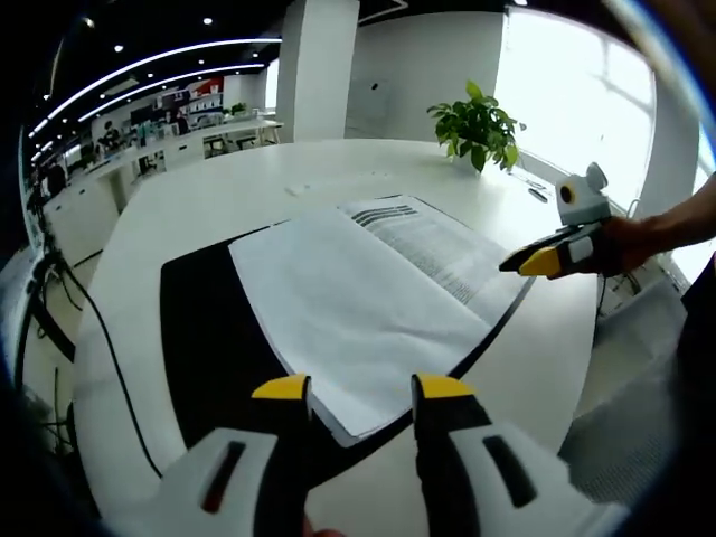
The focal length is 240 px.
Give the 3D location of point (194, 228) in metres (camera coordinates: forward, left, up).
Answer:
(0.327, 0.286, 0.068)

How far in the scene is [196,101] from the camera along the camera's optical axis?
11.504 ft

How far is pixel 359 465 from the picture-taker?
0.402ft

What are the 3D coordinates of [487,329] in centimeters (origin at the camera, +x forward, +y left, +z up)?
(21.5, -13.1, -6.3)

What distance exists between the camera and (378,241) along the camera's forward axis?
32.2 cm

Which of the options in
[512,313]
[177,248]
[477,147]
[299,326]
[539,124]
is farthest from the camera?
[539,124]

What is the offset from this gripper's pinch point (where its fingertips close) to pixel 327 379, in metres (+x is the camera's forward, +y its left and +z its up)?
(0.057, 0.031, -0.030)

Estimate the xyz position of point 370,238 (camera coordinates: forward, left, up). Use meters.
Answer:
(0.324, -0.013, 0.041)

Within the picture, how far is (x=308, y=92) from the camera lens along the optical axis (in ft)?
6.911

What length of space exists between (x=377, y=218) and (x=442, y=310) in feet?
0.634

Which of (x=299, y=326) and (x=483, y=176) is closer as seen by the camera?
(x=299, y=326)

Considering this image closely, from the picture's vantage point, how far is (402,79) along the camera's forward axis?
2.310 meters

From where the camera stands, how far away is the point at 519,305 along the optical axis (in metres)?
0.258

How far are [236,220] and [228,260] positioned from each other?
4.36 inches

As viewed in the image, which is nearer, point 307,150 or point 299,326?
point 299,326

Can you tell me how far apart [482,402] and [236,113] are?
4.663 m

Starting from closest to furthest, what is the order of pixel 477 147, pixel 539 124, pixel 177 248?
pixel 177 248
pixel 477 147
pixel 539 124

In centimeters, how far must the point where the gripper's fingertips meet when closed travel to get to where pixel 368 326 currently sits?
10.1

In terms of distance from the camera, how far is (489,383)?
17.7cm

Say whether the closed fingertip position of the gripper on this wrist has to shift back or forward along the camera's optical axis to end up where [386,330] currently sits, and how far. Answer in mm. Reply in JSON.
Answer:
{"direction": "forward", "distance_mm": 98}

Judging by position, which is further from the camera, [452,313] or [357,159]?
[357,159]

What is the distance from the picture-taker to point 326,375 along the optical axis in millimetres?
176

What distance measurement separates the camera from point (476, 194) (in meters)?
0.592

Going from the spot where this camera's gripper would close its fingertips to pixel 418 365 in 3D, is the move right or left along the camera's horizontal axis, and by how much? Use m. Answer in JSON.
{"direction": "right", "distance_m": 0.046}

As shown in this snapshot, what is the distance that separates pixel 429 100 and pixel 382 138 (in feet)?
3.020

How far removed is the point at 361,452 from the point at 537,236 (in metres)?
0.559

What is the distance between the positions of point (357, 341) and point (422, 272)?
0.407 ft
